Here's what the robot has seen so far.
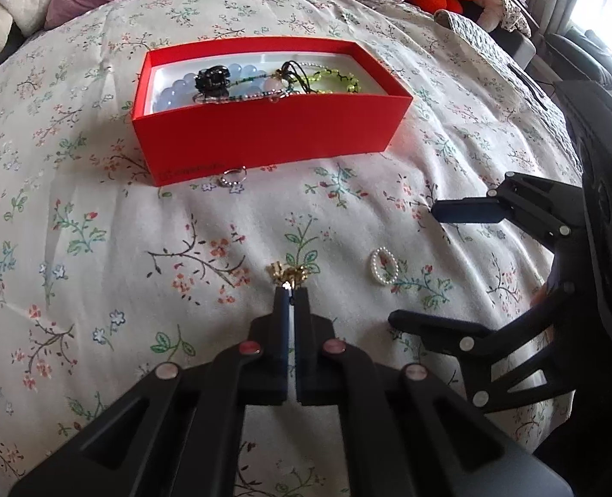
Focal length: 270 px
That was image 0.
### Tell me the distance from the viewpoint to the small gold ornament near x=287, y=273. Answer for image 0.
Approximately 14.1 cm

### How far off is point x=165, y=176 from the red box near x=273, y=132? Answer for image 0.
Approximately 7.2 cm

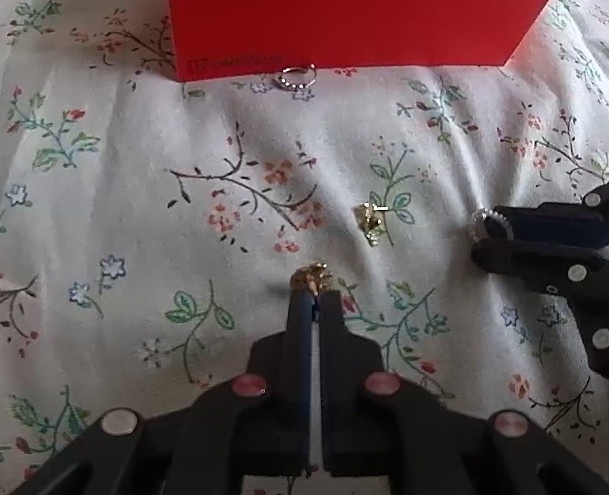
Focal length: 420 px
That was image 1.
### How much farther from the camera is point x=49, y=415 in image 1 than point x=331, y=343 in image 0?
2.7 cm

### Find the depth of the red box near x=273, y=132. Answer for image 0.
Approximately 14.5 cm

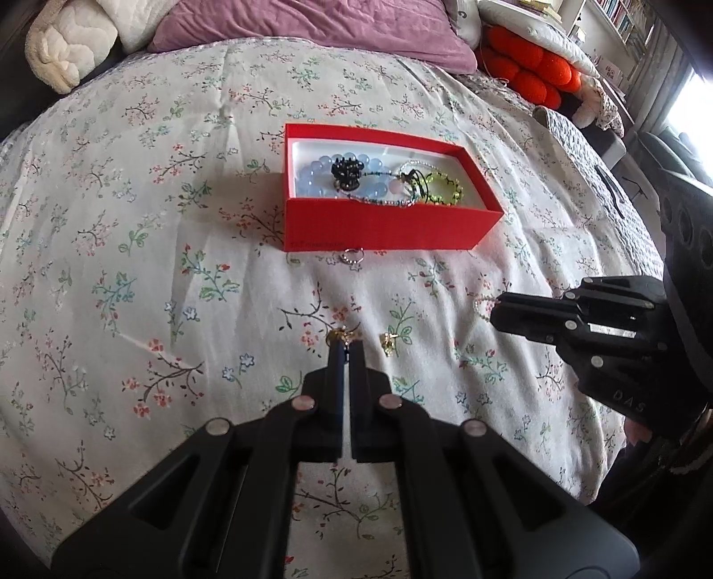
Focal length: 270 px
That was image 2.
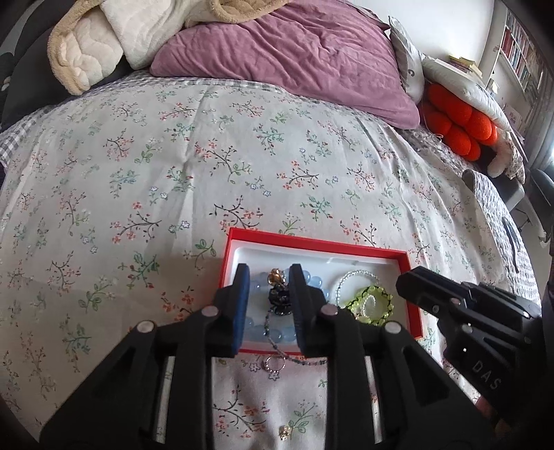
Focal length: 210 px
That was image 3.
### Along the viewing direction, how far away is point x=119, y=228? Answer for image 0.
Approximately 12.6 cm

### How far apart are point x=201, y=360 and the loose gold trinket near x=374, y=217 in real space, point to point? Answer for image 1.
Approximately 8.1 cm

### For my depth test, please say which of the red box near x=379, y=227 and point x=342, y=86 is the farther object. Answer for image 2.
Point x=342, y=86

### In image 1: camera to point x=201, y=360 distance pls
Approximately 12.8 cm

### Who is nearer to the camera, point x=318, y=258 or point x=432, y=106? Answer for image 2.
Point x=318, y=258

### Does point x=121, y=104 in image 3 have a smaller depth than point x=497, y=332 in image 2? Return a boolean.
False

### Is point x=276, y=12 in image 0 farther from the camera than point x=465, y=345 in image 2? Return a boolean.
True

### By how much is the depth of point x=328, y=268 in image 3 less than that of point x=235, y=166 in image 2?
5.0 cm

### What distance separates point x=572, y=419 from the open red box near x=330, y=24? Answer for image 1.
Approximately 19.1 cm

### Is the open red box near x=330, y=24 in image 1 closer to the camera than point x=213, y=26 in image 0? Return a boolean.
True

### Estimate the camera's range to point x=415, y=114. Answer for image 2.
Approximately 34.8 cm

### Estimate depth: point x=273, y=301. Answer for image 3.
Approximately 14.8 cm

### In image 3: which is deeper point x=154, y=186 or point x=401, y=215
Point x=401, y=215

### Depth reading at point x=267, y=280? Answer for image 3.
Approximately 16.0 cm

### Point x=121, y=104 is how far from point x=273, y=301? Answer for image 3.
Approximately 40.9 cm

